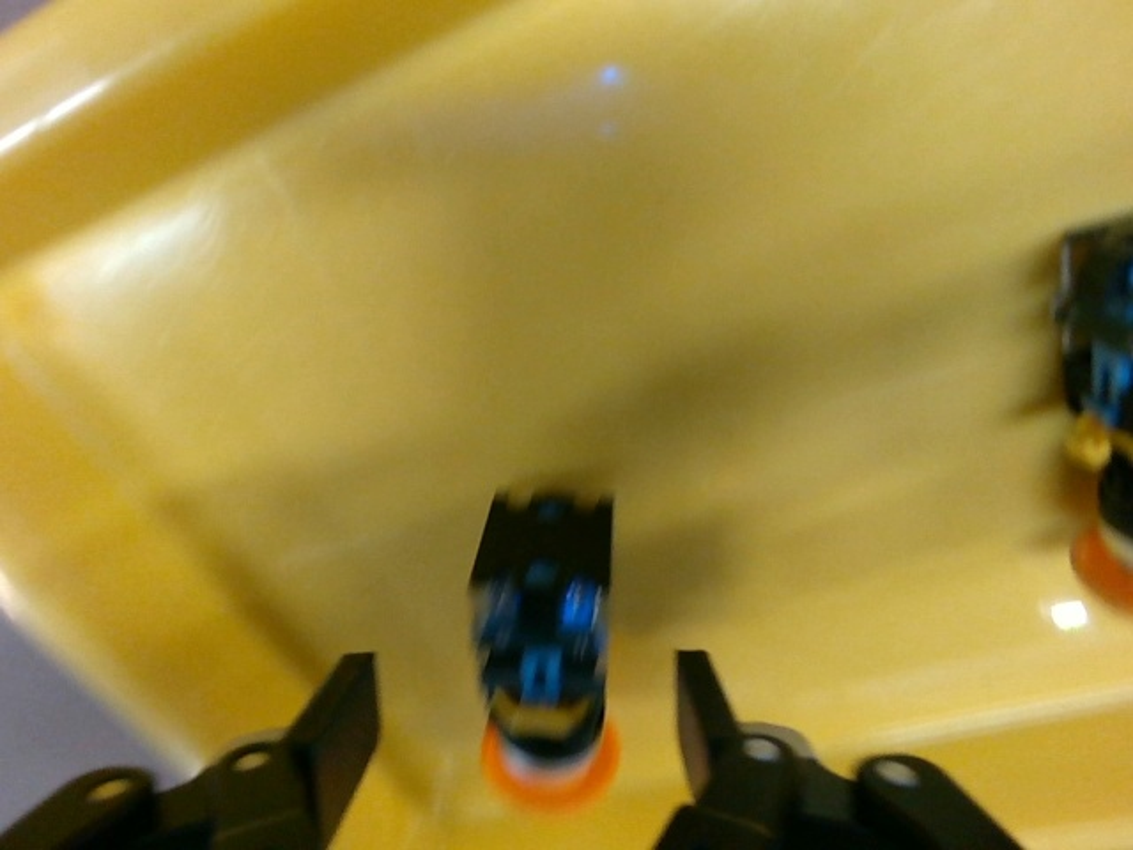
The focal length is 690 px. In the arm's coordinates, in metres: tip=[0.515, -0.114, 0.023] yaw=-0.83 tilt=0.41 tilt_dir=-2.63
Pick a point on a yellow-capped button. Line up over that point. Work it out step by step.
Yellow-capped button: at (544, 654)
Where the gripper would land: (525, 677)
Offset right in the image ≈ 0.006 m
Offset up in the image ≈ 0.017 m
Image right, in the arm's axes = (cos(yaw), sin(yaw)) = (cos(-0.83), sin(-0.83)) = (0.675, -0.738)
Image up, in the arm's axes = (-sin(yaw), cos(yaw)) = (0.738, 0.675)
Move = offset right · image right + offset up · image up = 0.006 · (0.675, -0.738) + 0.017 · (0.738, 0.675) = (0.017, 0.007) m
New position = tip + move = (0.515, -0.114) + (0.017, 0.007) = (0.532, -0.107) m
Distance to move = √(0.017² + 0.007²) = 0.018 m
Lined up already (within 0.02 m)? 0.018 < 0.02, so yes
